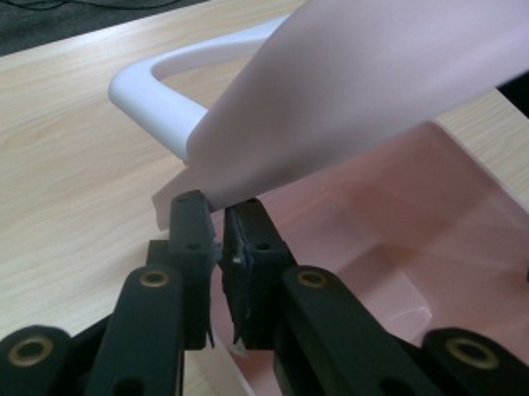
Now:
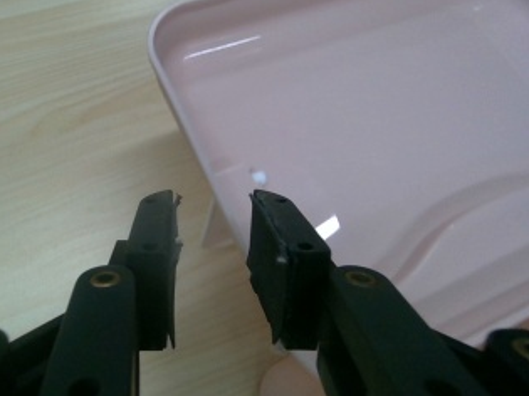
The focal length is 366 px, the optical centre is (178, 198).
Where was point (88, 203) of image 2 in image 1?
[45, 189]
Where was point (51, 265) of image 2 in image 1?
[21, 232]
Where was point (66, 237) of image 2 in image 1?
[31, 212]
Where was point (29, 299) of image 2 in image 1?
[6, 255]
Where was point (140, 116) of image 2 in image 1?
[78, 130]
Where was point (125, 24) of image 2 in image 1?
[63, 74]
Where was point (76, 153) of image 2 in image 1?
[35, 158]
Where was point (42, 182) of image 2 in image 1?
[12, 178]
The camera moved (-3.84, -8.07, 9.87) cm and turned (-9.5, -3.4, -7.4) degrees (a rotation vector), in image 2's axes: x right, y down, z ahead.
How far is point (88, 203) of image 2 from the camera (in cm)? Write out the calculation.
Match in image 1: (45, 189)
Lens distortion: small
Corrected for the turn = (45, 189) rotated by (9.5, 3.4, 7.4) degrees = (73, 113)
Disparity in y = 113 - 203 = -90 px
Pixels from centre = 113 - 198 = -85 px
Depth = (focal length * move down - pixels from centre * move ahead) / disparity = (366 * (-8.07) - (-85) * 9.87) / (-90) = (-2953.62 - (-838.95)) / (-90) = -2114.67 / (-90) = 23.5 cm
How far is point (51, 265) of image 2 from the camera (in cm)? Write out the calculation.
Match in image 1: (21, 232)
Lens distortion: small
Corrected for the turn = (21, 232) rotated by (9.5, 3.4, 7.4) degrees = (47, 153)
Disparity in y = 153 - 265 = -112 px
Pixels from centre = 153 - 198 = -45 px
Depth = (focal length * move down - pixels from centre * move ahead) / disparity = (366 * (-8.07) - (-45) * 9.87) / (-112) = (-2953.62 - (-444.15)) / (-112) = -2509.47 / (-112) = 22.4 cm
